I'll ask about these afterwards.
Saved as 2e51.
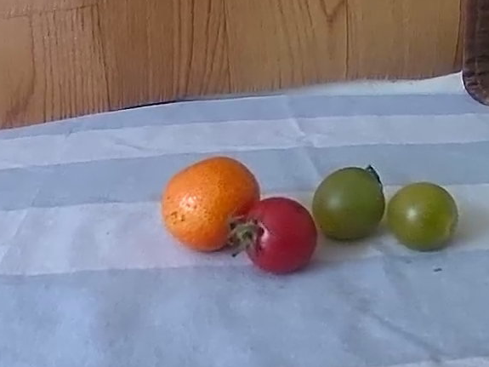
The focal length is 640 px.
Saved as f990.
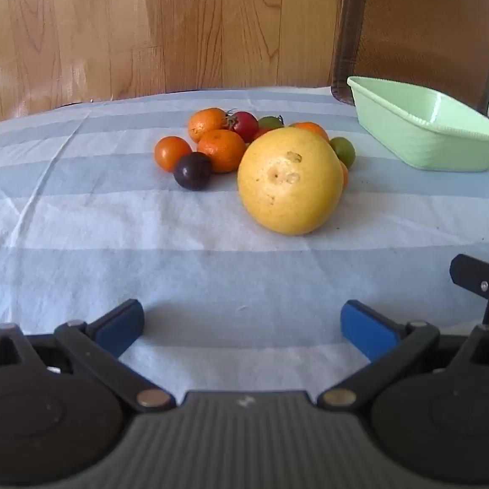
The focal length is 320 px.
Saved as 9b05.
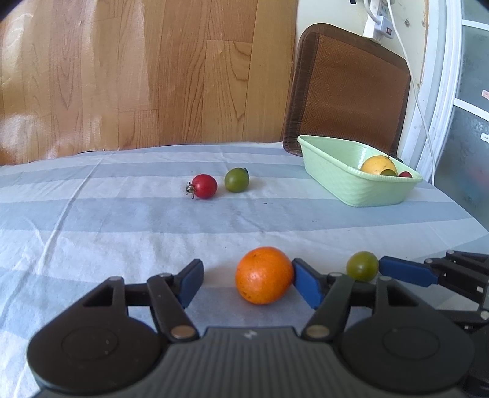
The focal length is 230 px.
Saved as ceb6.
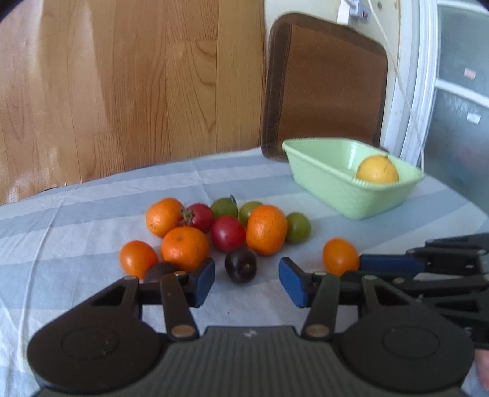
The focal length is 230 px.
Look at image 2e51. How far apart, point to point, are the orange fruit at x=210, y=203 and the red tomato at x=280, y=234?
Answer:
29 millimetres or so.
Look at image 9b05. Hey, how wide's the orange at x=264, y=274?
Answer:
Best guess: 35 millimetres.
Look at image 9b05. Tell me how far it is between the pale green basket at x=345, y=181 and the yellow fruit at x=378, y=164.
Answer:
Roughly 83 millimetres in a straight line.
